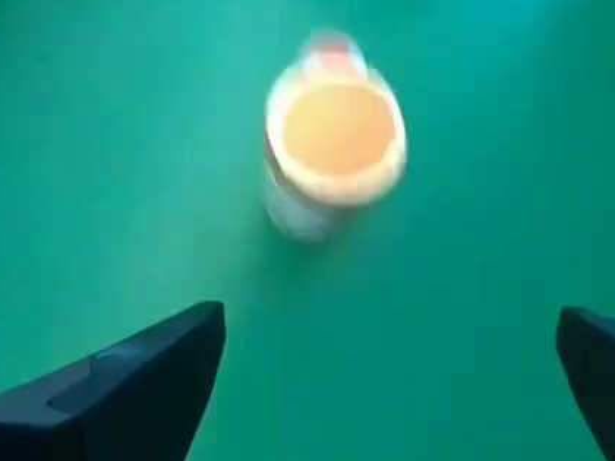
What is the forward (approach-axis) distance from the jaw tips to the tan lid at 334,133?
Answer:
That'd be 115 millimetres.
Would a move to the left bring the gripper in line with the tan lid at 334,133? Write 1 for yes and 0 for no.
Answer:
1
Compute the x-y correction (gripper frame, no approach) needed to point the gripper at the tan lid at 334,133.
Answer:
Move 12 millimetres left and 30 millimetres up.
